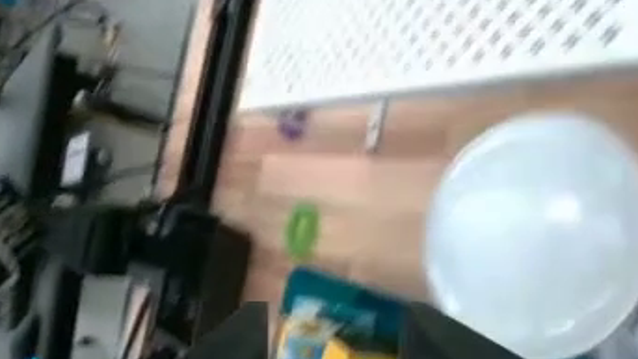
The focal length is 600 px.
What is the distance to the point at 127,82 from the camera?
3.719 meters

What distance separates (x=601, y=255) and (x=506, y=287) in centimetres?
3.7

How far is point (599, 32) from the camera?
26.2cm

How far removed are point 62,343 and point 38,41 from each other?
60.8 centimetres

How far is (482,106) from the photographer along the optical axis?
1.572 ft

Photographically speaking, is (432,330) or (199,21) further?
(199,21)

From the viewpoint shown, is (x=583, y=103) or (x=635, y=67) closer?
(x=635, y=67)

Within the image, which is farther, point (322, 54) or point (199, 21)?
point (199, 21)

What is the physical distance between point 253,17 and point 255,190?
0.816 feet

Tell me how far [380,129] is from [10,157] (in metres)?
0.937

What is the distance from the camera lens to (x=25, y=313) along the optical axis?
3.683ft

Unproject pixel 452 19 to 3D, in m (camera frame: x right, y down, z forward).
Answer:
(0.068, -0.082, 0.326)

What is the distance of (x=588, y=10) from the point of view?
268mm

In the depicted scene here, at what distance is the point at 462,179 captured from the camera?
26.0 centimetres

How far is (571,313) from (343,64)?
23.2 cm

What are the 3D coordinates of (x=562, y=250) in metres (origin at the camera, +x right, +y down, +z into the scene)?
(0.082, 0.024, 0.209)

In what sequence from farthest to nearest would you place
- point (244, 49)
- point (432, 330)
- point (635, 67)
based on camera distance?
point (244, 49)
point (635, 67)
point (432, 330)

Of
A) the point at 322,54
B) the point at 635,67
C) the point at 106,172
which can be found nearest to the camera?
the point at 635,67

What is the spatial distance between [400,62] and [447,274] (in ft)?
0.470

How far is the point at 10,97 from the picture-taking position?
4.391ft

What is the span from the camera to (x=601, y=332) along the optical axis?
20.4 cm

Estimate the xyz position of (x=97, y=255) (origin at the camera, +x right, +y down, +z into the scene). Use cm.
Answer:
(-26.4, 9.1, 70.1)

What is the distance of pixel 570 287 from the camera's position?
20.3 cm
